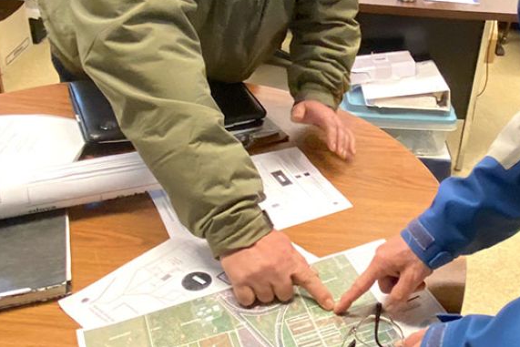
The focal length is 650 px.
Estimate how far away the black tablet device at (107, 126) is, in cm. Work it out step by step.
Edge pixels: (73, 111), (266, 115)
Actual size ~ 34.7 cm
Apparent size = sqrt((266 - 73)**2 + (115 - 111)**2) = 193 px
Depth = focal length * actual size / apparent size = 650 * 34.7 / 193 = 116.9 cm
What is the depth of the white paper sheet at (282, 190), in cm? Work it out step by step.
Edge pixels: (165, 228), (323, 175)
Actual size ~ 26.2 cm
Apparent size = sqrt((323 - 165)**2 + (228 - 175)**2) = 167 px
Depth = focal length * actual size / apparent size = 650 * 26.2 / 167 = 102.0 cm
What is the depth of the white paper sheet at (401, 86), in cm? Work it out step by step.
Edge pixels: (360, 88), (445, 80)
Actual size ~ 26.5 cm
Apparent size = sqrt((445 - 360)**2 + (88 - 80)**2) = 85 px
Depth = focal length * actual size / apparent size = 650 * 26.5 / 85 = 202.6 cm
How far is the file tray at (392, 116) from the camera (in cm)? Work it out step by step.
Edge pixels: (342, 101), (457, 124)
Actual size ~ 36.2 cm
Apparent size = sqrt((457 - 342)**2 + (124 - 101)**2) = 117 px
Depth = focal length * actual size / apparent size = 650 * 36.2 / 117 = 201.1 cm
